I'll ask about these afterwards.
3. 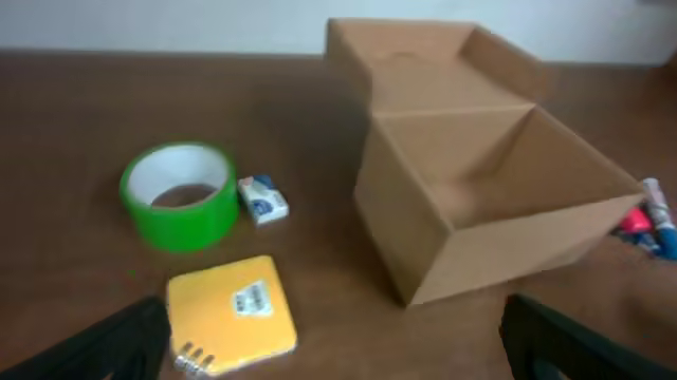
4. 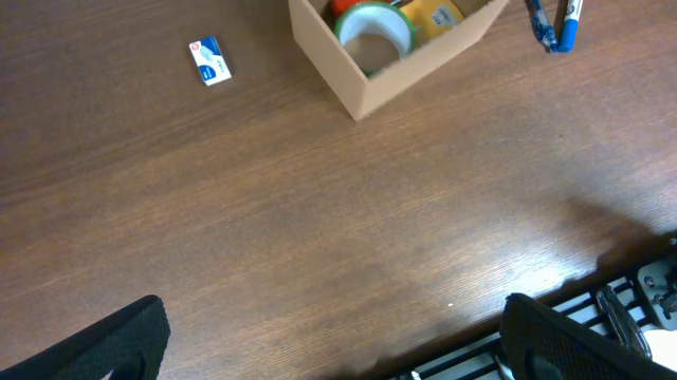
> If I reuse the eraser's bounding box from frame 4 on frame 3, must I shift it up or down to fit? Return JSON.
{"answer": "down"}
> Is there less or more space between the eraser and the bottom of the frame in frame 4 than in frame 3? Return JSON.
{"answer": "more"}
